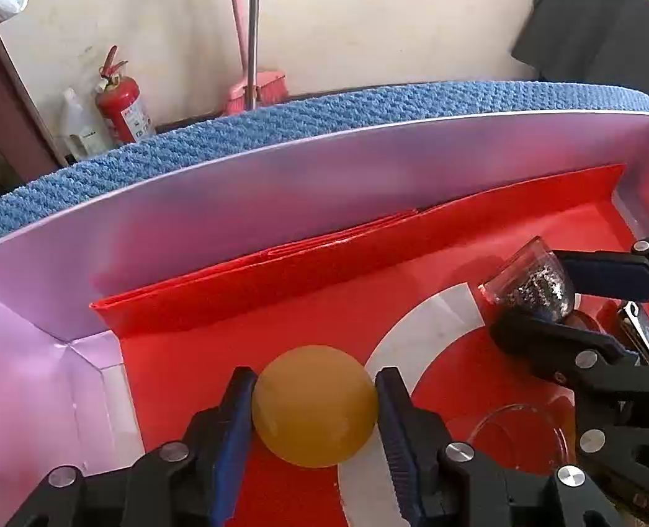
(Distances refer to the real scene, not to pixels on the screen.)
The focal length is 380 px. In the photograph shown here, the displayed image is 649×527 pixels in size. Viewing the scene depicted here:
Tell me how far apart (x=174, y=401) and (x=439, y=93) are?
0.439ft

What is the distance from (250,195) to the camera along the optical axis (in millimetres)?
97

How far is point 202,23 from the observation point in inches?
32.83

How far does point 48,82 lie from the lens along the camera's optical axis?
0.787m

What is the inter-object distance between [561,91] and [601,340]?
94 millimetres

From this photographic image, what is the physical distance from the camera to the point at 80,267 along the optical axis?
9.3cm

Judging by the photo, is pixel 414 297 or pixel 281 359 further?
pixel 414 297

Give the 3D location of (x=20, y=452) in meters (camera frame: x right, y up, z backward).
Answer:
(-0.089, -0.054, -0.075)

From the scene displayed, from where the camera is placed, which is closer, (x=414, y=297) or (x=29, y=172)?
(x=414, y=297)

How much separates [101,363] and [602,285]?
0.196 m

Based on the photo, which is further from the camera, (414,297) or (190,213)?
(414,297)

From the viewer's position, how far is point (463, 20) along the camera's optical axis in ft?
3.336

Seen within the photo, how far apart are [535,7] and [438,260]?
1414 mm

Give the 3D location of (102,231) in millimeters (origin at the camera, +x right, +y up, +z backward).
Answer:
(-57, 9, -87)

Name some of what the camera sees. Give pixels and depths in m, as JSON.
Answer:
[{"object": "orange ball", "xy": [314, 406], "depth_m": 0.105}]

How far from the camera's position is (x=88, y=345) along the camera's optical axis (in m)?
0.124

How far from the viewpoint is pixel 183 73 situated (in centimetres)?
95.6

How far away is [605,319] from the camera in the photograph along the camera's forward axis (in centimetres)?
14.3
